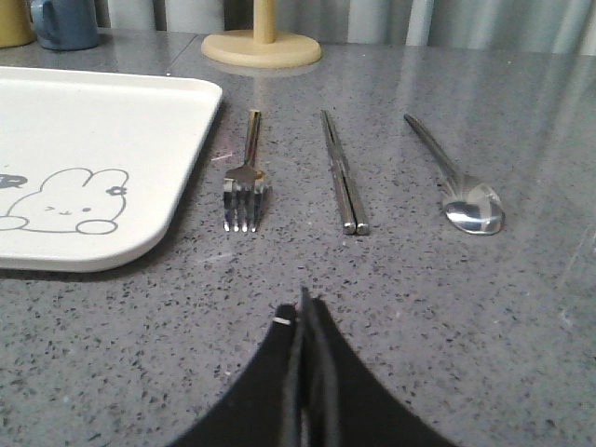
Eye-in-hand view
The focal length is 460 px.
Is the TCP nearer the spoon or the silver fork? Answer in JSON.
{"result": "silver fork"}
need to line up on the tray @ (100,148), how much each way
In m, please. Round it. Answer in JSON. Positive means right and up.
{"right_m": -0.14, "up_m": 0.00}
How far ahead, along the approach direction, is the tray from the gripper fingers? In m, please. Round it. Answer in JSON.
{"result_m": 0.22}
